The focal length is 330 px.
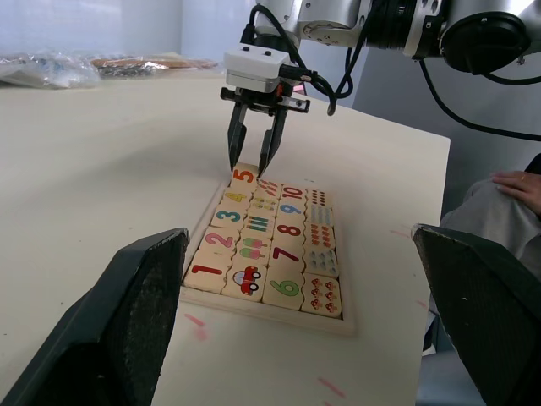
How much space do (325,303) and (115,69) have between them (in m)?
0.64

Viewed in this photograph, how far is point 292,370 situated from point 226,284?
7.2cm

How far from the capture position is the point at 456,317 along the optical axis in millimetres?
80

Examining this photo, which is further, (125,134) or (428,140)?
(428,140)

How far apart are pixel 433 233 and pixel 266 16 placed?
0.29m

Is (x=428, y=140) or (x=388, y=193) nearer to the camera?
(x=388, y=193)

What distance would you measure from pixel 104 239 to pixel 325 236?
0.18 metres

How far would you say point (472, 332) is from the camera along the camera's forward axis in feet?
0.24

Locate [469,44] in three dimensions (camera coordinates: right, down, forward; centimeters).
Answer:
(17.1, -13.4, 28.3)

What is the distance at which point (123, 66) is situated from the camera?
66.7 centimetres

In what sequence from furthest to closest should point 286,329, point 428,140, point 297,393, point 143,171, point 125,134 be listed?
point 428,140, point 125,134, point 143,171, point 286,329, point 297,393

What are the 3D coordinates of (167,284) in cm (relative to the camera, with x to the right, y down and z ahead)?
(-2.6, 2.1, 8.4)

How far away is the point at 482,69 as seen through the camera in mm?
295

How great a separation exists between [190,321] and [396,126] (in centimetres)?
69.5

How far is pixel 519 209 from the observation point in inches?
32.21

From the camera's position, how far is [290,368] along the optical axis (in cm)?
18.8

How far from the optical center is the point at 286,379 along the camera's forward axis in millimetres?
182

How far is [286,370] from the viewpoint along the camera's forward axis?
0.19 meters

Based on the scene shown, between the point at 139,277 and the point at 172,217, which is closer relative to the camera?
the point at 139,277

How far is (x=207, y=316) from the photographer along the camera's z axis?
0.677 feet

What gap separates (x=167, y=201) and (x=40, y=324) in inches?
5.82

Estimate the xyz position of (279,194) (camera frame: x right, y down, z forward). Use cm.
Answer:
(0.9, -0.7, 35.7)

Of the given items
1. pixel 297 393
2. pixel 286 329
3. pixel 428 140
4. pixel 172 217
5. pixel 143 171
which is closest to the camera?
pixel 297 393
